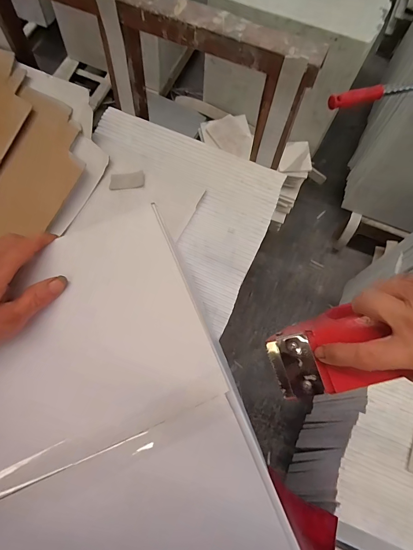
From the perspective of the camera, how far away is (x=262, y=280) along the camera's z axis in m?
1.208

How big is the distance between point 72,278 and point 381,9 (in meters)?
1.044

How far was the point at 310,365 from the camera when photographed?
260 mm

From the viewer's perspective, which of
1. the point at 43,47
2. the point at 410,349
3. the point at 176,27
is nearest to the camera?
the point at 410,349

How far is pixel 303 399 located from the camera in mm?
1068

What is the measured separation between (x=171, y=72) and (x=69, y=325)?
4.355 feet

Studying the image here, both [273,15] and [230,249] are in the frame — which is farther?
[273,15]

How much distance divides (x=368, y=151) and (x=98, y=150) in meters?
0.870

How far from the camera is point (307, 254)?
1.237 meters

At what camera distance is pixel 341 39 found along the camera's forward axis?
769mm

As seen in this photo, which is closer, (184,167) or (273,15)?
(184,167)

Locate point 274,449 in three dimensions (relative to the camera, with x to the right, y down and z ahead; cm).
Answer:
(24.0, 61.7, 103.5)

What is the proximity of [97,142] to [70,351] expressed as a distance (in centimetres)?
52.4

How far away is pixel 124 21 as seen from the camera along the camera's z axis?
1.690 feet

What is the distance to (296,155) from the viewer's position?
888mm

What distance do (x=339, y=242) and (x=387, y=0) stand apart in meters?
0.704

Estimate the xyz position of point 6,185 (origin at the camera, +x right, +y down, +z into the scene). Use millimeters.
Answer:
(-436, -195, 641)

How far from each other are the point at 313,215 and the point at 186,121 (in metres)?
0.654

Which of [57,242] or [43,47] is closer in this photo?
[57,242]

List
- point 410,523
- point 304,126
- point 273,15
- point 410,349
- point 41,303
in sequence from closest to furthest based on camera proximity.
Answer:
point 410,349
point 41,303
point 410,523
point 273,15
point 304,126

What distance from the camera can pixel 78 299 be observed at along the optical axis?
29.1 cm

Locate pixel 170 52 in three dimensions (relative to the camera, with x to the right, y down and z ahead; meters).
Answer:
(-0.146, -0.895, 1.178)

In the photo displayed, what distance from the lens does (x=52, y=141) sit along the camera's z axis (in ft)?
2.297
